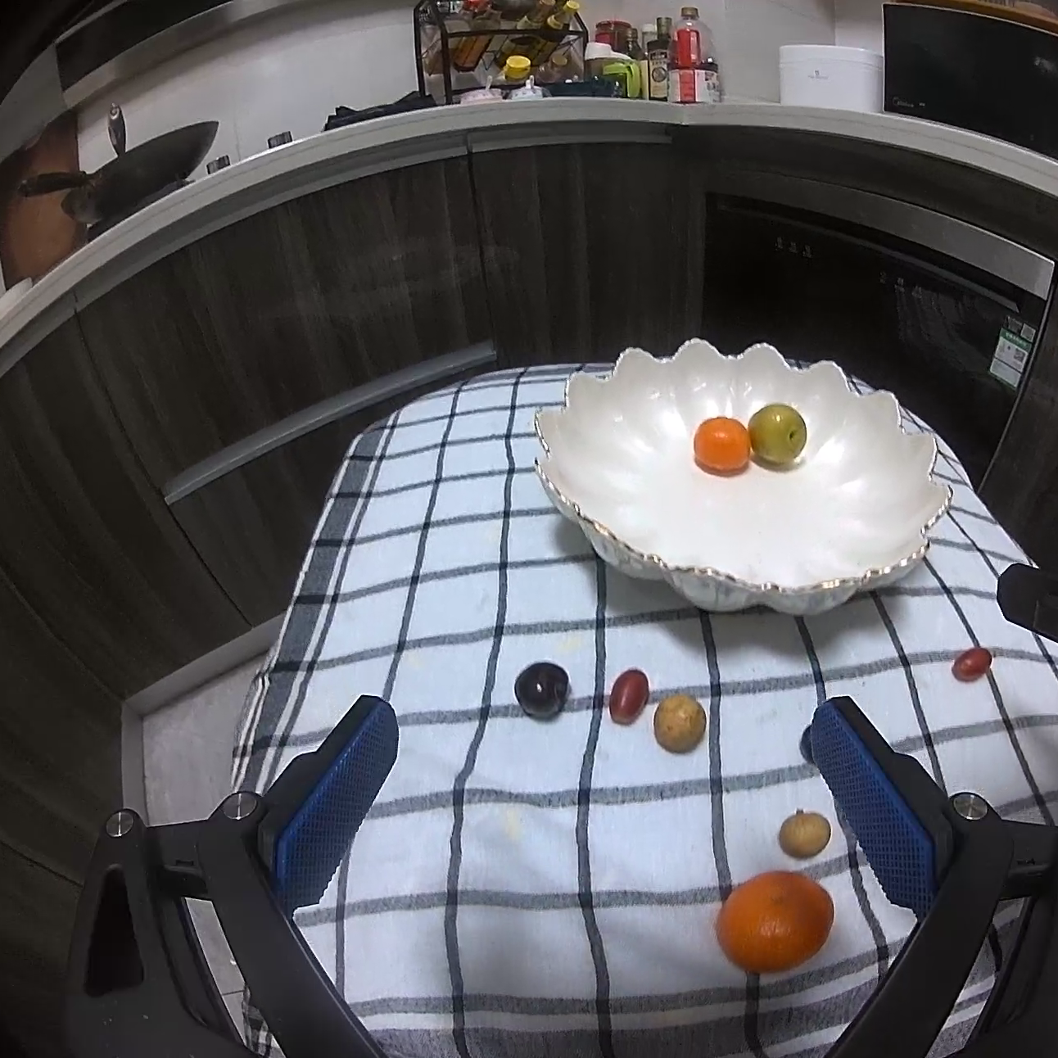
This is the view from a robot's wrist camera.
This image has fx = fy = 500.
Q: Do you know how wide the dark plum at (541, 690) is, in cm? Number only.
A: 2.9
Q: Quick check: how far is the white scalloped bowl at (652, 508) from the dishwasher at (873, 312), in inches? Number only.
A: 19.7
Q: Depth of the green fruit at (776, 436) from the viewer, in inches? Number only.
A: 14.1
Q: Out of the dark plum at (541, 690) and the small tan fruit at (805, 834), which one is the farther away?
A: dark plum
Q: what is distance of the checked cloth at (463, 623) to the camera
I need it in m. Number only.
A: 0.294
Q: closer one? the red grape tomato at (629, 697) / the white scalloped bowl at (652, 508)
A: red grape tomato
